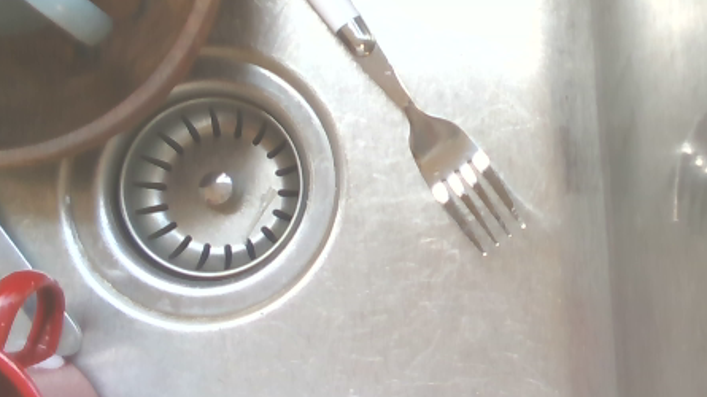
- How far is the brown bowl from me, looking through this camera, in centimetres? No need to be exact.
- 41cm
- Tell me how wide the drain at pixel (212, 170) is. (Unit: centimetres) No need to be exact.
- 8cm
- how far away is the drain at pixel (212, 170) from the camera in this shot
(Unit: centimetres) No need to be exact.
- 41cm
- how far apart the fork at pixel (452, 162) and the drain at pixel (212, 170)
(Unit: centimetres) No need to be exact.
- 10cm
